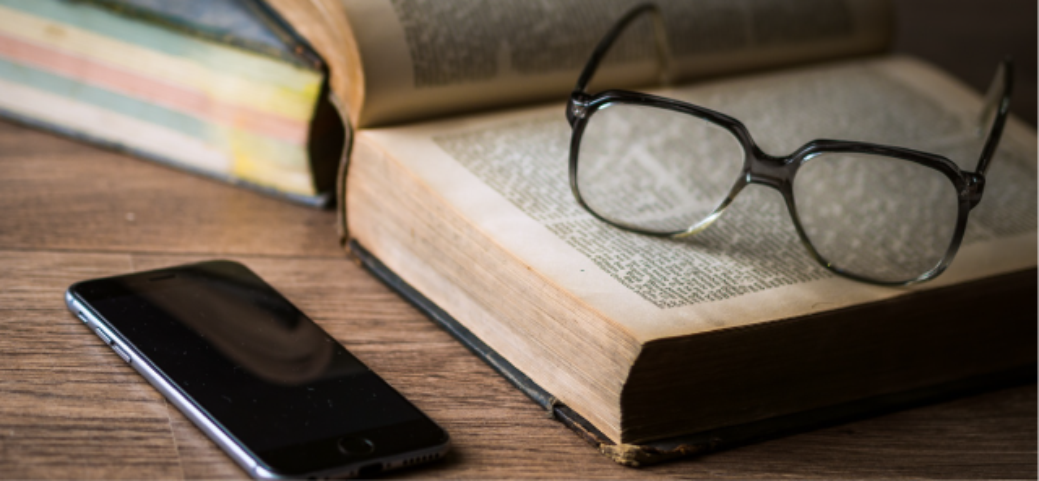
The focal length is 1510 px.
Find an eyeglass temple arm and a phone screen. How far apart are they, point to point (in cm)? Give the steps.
Eyeglass temple arm: at (995, 112), depth ≈ 59.2 cm
Phone screen: at (257, 366), depth ≈ 45.5 cm
Difference across the image ≈ 27.9 cm
Depth difference = 59.2 - 45.5 = 13.7 cm
Total distance = √(difference across the image² + depth difference²) = √(27.9² + 13.7²) = 31.1 cm
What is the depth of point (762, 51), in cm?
64.3
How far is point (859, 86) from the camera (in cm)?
64.9
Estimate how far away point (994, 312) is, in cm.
50.1
